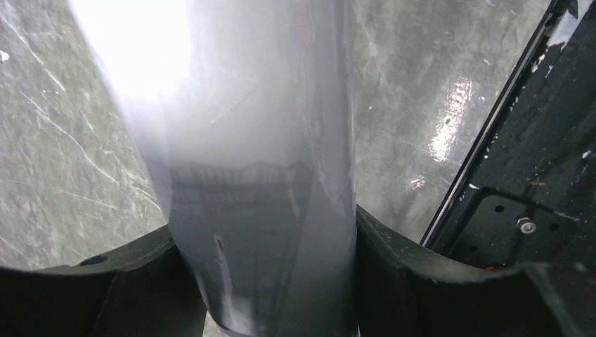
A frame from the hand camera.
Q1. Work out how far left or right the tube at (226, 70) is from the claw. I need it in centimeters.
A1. 0.6 centimeters left

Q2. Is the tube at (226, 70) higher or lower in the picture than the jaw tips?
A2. higher

